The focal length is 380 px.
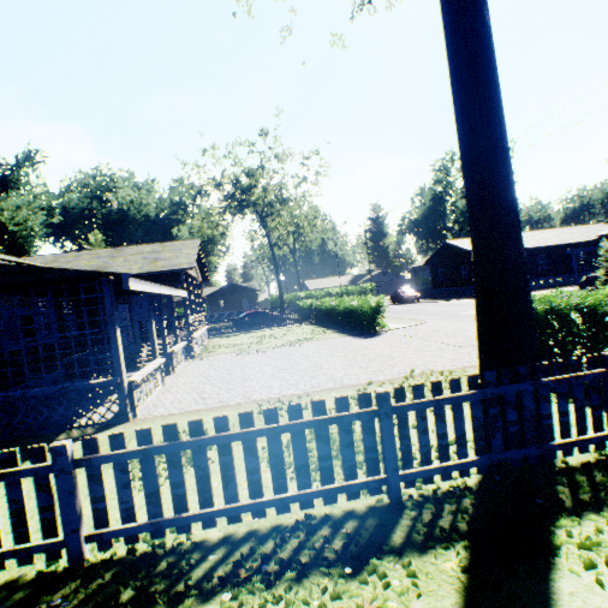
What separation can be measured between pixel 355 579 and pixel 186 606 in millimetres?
1440

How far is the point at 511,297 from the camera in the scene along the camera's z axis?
16.8ft

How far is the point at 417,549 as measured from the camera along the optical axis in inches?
141

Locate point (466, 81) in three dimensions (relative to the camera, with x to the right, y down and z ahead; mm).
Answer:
(2077, -2843, 5101)

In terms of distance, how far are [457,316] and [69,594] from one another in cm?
2343

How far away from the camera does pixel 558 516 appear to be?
3.79m

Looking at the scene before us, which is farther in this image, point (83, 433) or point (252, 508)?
point (83, 433)

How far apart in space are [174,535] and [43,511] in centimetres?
138

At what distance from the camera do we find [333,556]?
3602 mm

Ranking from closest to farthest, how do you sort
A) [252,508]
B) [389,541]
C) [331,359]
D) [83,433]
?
[389,541], [252,508], [83,433], [331,359]

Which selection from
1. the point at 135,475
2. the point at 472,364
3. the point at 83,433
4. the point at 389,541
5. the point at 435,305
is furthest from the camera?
the point at 435,305

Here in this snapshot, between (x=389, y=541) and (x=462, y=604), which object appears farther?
(x=389, y=541)

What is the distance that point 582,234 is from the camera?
45.6 m

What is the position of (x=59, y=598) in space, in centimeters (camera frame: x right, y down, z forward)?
(-220, 266, 330)

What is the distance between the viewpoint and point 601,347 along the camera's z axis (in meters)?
7.55

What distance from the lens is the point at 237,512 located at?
4157mm

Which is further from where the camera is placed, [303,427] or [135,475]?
[135,475]

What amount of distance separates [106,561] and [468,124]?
6.64m

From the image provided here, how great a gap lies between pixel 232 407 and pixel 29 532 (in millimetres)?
5482

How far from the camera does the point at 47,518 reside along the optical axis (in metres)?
3.86

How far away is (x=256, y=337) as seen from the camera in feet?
87.0

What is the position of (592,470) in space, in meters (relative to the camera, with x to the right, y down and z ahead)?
(3.43, 2.00, 4.67)

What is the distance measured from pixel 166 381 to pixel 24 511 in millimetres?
10104
